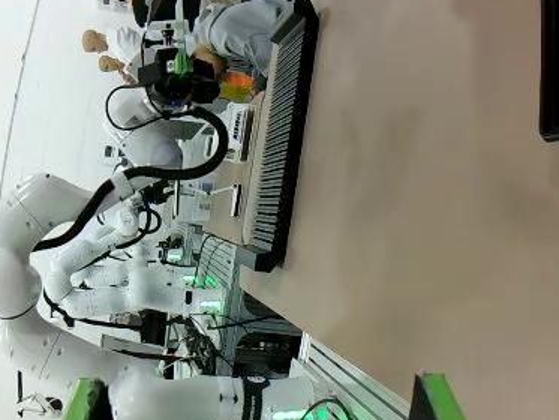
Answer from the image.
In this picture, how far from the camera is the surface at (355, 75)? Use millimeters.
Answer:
714
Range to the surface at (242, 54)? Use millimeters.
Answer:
2515
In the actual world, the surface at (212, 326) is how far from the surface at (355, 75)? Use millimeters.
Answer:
1599
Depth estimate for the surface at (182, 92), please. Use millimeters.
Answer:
884
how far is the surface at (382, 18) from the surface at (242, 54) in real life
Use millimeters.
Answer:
1961
